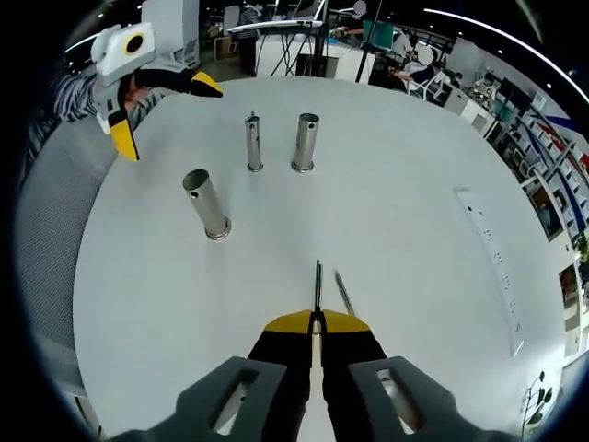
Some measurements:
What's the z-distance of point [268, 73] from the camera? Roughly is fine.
1496 millimeters
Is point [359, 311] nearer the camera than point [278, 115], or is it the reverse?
point [359, 311]
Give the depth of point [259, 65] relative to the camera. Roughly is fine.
1417 millimeters
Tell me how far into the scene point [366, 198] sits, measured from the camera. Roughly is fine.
208 millimeters
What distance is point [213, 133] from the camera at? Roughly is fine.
245 millimeters
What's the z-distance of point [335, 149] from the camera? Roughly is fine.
248 millimeters
